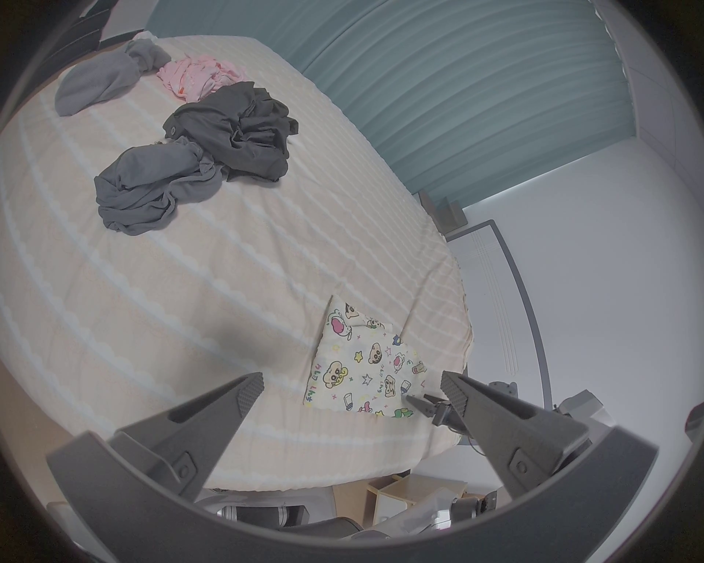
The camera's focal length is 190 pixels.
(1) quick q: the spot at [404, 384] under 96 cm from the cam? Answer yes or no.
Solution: Yes.
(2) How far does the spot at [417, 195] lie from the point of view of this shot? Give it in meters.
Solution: About 1.566 m.
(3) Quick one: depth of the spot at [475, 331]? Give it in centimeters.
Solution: About 98.3 cm.
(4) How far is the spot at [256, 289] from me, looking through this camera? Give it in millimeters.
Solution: About 277 mm.
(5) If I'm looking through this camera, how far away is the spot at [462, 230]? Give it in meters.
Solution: About 1.430 m.
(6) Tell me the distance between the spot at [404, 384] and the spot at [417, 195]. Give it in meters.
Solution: About 1.603 m.
